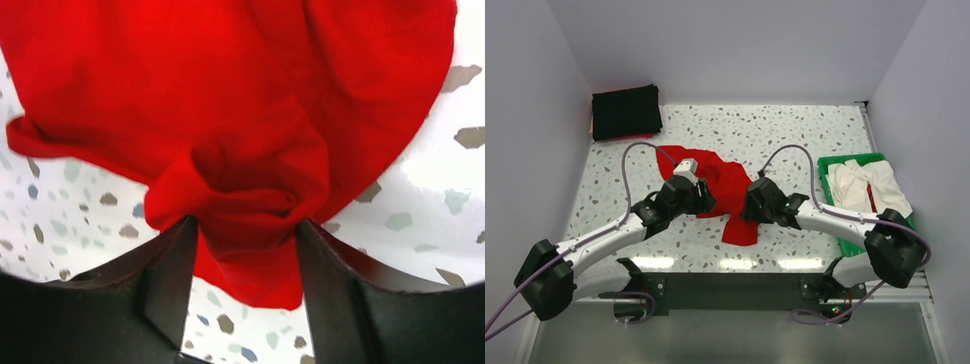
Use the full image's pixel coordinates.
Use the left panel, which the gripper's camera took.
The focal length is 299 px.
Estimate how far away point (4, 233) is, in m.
0.308
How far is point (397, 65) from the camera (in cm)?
13.2
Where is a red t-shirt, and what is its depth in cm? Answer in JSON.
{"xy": [227, 114], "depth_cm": 12.1}
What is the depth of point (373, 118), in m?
0.143
